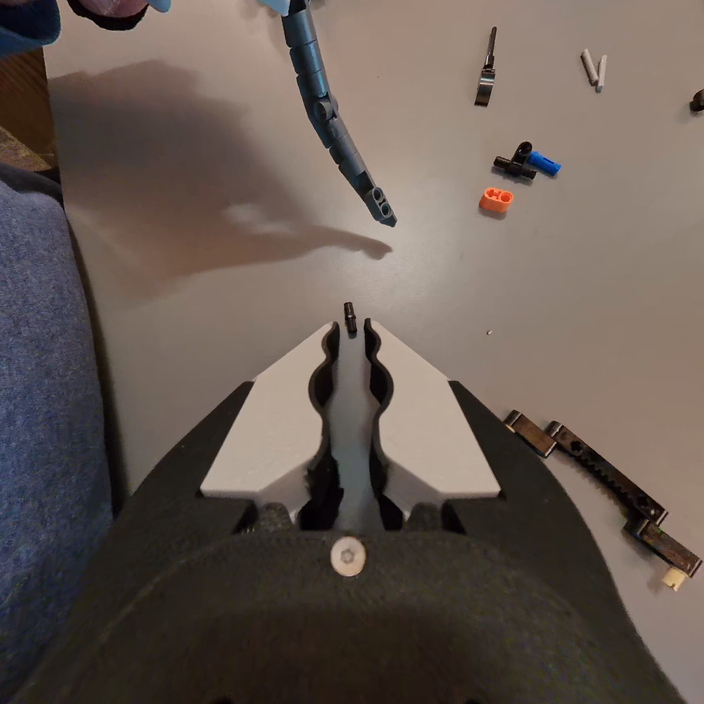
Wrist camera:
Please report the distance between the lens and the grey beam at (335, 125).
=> The camera is 127 mm from the grey beam at (335, 125).
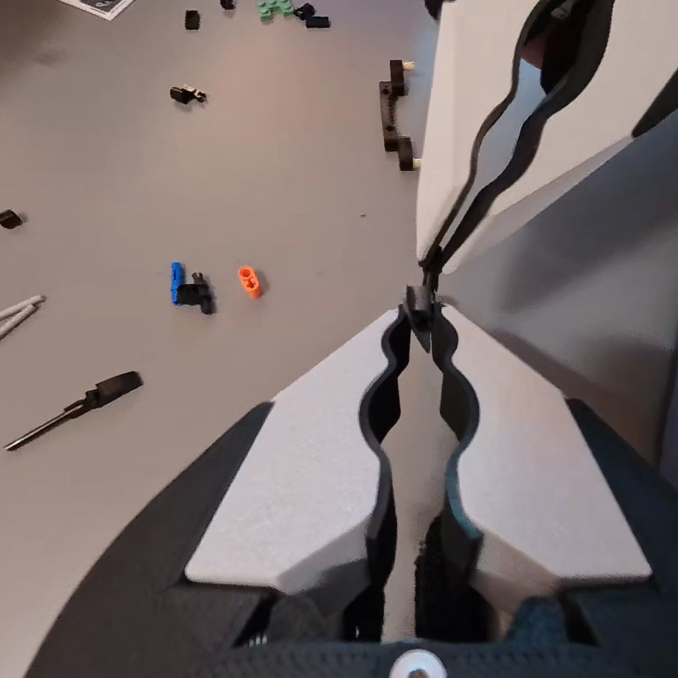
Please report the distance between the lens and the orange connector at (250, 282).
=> The camera is 256 mm from the orange connector at (250, 282).
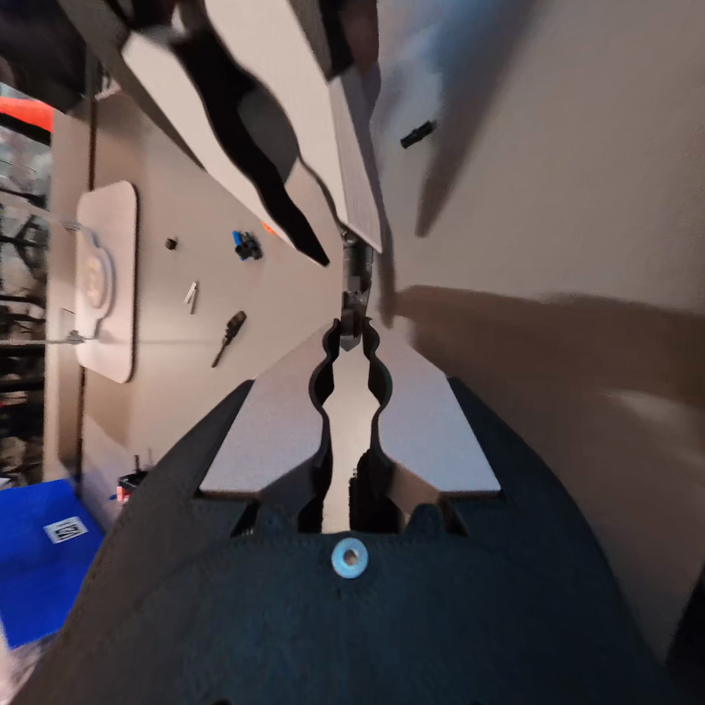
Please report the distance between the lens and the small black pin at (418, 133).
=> The camera is 150 mm from the small black pin at (418, 133).
